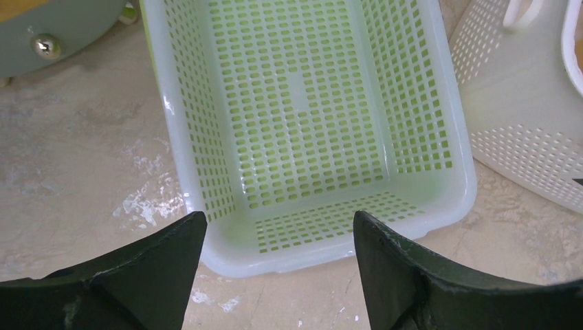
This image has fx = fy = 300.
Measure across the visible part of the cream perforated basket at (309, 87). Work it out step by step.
Actual size ≈ 26.4 cm
Opposite edges: (172, 145), (455, 83)
Size in the image = √((455 − 172)² + (145 − 83)²) = 290 px
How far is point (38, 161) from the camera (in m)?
0.327
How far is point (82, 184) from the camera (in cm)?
33.2
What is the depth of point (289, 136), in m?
0.356
